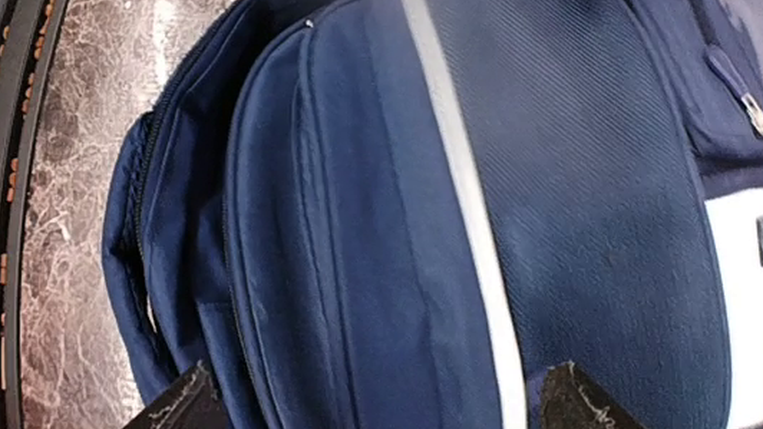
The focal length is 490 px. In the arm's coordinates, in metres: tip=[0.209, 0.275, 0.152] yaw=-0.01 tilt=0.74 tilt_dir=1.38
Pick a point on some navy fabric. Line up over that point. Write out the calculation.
Navy fabric: pixel (284, 247)
Going straight down, the gripper lands at: (352, 354)
Offset right in the image ≈ -0.023 m
Offset up in the image ≈ 0.037 m
Image right, in the arm's axes = (cos(yaw), sin(yaw)) = (cos(-0.01), sin(-0.01)) = (1.000, -0.010)
Image up, in the arm's axes = (-sin(yaw), cos(yaw)) = (0.010, 1.000)
Move = offset right * image right + offset up * image up = -0.023 * (1.000, -0.010) + 0.037 * (0.010, 1.000) = (-0.023, 0.037) m
Target = tip + move = (0.209, 0.275) + (-0.023, 0.037) = (0.186, 0.312) m
Length of the move = sqrt((-0.023)^2 + 0.037^2) = 0.044 m
Lined up already (within 0.02 m)? 0.044 >= 0.02, so no
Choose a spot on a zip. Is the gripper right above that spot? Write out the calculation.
Zip: pixel (717, 60)
Going straight down, the gripper lands at: (352, 354)
Offset right in the image ≈ 0.175 m
Offset up in the image ≈ 0.120 m
Image right, in the arm's axes = (cos(yaw), sin(yaw)) = (cos(-0.01), sin(-0.01)) = (1.000, -0.010)
Image up, in the arm's axes = (-sin(yaw), cos(yaw)) = (0.010, 1.000)
Move = offset right * image right + offset up * image up = 0.175 * (1.000, -0.010) + 0.120 * (0.010, 1.000) = (0.176, 0.118) m
Target = tip + move = (0.209, 0.275) + (0.176, 0.118) = (0.385, 0.393) m
Length of the move = sqrt(0.176^2 + 0.118^2) = 0.212 m
Lined up (within 0.02 m)? 0.212 >= 0.02, so no
